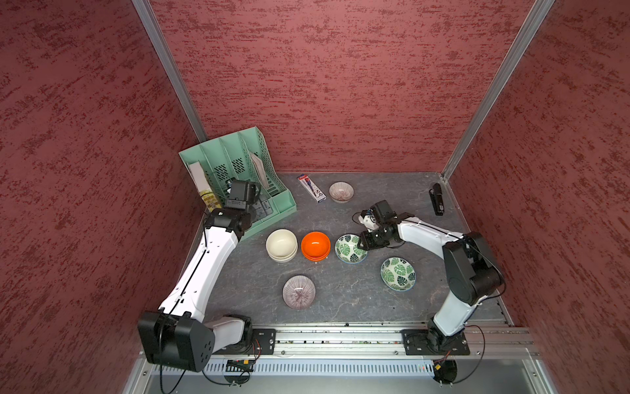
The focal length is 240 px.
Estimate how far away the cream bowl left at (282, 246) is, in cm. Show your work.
Actual size: about 13.1 cm
Endpoints: (282, 228), (282, 264)
Size in the image = 264 - 228 = 36 px
Distance from the camera = focal length * actual size / size in the image = 240 * 13.1 / 36 = 87.3 cm
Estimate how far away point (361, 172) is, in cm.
126.0
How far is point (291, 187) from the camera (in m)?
1.17
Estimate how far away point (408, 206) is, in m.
1.11
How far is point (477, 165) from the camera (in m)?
1.04
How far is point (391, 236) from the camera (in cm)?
72.3
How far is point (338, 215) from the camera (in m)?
1.07
